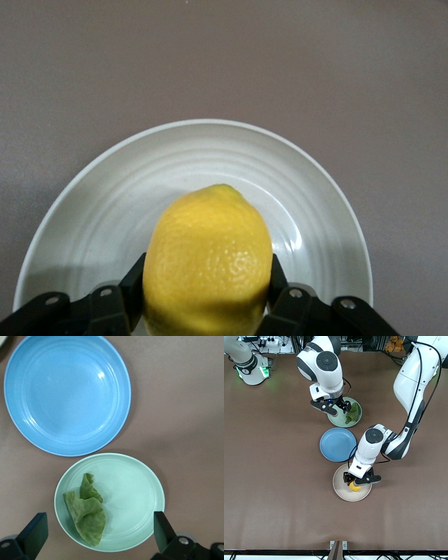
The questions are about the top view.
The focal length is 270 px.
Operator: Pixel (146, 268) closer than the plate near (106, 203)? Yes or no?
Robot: yes
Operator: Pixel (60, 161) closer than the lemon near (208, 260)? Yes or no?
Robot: no
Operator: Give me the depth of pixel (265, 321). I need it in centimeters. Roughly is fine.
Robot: 9 centimeters
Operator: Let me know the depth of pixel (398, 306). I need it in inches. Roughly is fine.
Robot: 8 inches
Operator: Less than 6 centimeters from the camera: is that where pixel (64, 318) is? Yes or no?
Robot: no
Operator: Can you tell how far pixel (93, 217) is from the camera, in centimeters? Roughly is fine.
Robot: 15 centimeters
